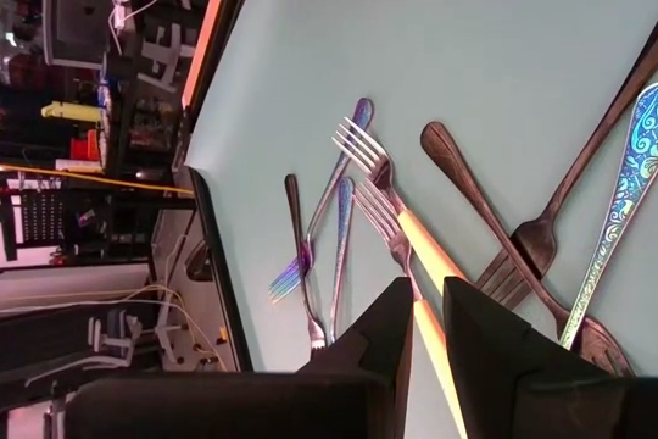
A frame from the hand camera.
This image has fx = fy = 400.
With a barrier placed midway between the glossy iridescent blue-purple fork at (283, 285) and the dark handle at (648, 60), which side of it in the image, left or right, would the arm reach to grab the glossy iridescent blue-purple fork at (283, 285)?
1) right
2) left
2) left
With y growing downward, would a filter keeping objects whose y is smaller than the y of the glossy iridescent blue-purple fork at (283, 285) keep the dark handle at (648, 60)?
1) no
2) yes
2) yes
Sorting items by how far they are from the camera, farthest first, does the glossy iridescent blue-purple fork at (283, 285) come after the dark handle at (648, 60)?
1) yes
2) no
2) no
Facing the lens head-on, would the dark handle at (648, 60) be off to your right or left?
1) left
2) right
1) left
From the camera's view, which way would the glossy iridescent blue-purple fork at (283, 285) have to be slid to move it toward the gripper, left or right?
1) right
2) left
1) right
